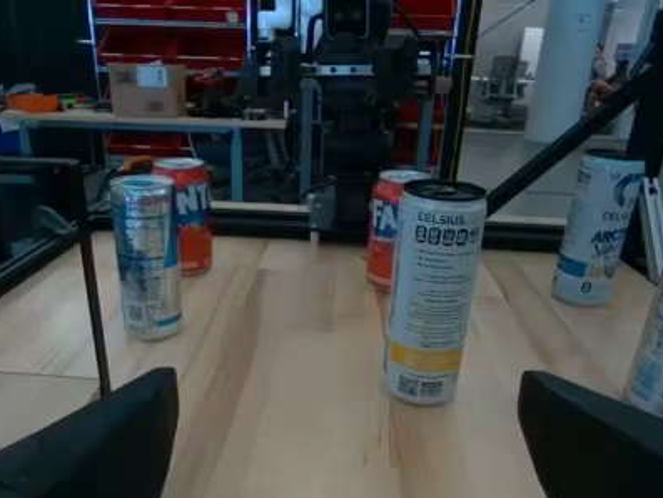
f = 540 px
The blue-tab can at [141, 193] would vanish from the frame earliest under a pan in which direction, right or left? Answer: right
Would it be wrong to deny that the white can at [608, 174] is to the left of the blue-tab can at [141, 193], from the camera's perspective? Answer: no
